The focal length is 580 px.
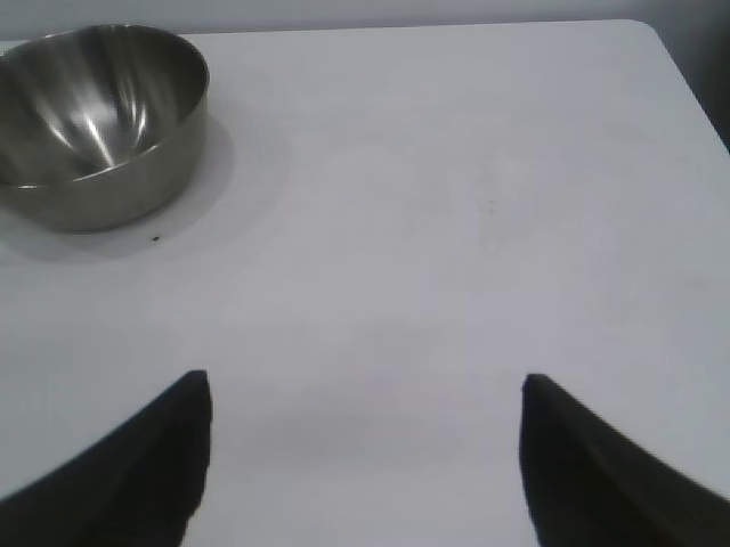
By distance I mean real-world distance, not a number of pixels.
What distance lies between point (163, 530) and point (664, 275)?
39.5 cm

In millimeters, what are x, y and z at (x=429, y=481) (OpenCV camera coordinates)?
(34, 123, 326)

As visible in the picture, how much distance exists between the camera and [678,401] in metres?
0.348

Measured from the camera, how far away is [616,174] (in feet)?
1.570

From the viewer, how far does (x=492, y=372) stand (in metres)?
0.368

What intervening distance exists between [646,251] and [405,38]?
358 millimetres

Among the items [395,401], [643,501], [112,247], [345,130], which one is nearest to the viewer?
[643,501]

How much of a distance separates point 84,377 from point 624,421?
0.335 meters

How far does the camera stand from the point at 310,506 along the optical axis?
321 millimetres

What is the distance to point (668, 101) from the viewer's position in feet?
1.764

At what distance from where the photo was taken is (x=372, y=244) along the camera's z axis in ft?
1.459

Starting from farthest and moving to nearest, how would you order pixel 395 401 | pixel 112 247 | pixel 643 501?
pixel 112 247
pixel 395 401
pixel 643 501

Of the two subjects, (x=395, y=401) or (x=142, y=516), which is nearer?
(x=142, y=516)

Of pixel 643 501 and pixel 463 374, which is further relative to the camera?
pixel 463 374

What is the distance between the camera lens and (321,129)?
1.786 feet

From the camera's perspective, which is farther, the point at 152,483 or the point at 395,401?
the point at 395,401

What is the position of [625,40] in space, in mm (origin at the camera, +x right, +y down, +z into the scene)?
(265, -228, 610)

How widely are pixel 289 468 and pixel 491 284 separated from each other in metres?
0.184

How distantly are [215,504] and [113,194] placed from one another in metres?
0.219

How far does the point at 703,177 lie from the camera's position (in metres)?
0.470

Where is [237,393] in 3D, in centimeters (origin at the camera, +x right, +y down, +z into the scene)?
(-8.2, 8.4, 36.9)

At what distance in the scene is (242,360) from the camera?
0.384 metres

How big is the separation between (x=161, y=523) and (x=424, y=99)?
51.6 cm
